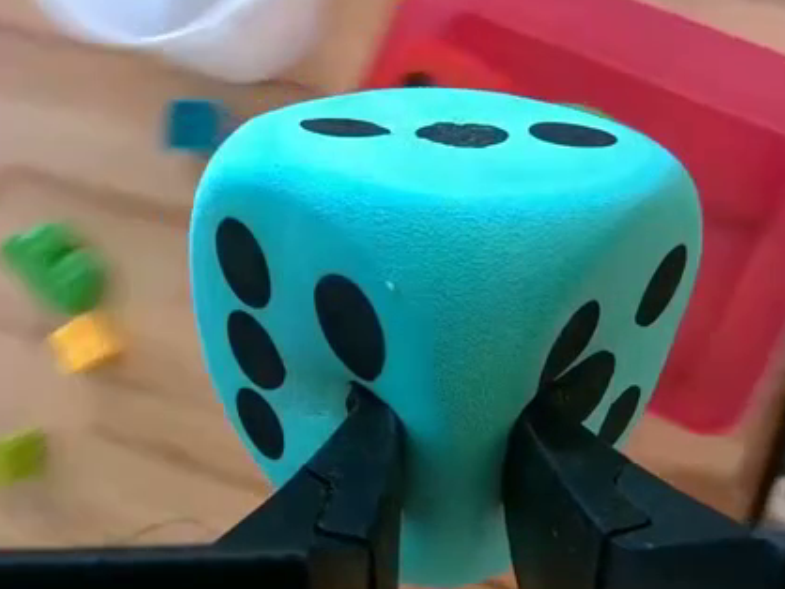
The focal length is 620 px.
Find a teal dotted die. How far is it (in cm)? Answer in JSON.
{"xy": [447, 229], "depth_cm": 8.3}
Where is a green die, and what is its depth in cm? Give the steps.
Location: (17, 453)
Opposite edges: (9, 436), (24, 479)
Apparent size = sqrt((24 - 9)^2 + (479 - 436)^2) = 46 px
True size ≈ 3.2 cm
Depth = focal length * true size / apparent size = 620 * 3.2 / 46 = 43.1 cm
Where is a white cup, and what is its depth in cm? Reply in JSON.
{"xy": [230, 29], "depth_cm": 29.7}
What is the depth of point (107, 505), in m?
0.444
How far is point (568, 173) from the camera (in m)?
0.095
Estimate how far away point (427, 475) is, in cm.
9.4
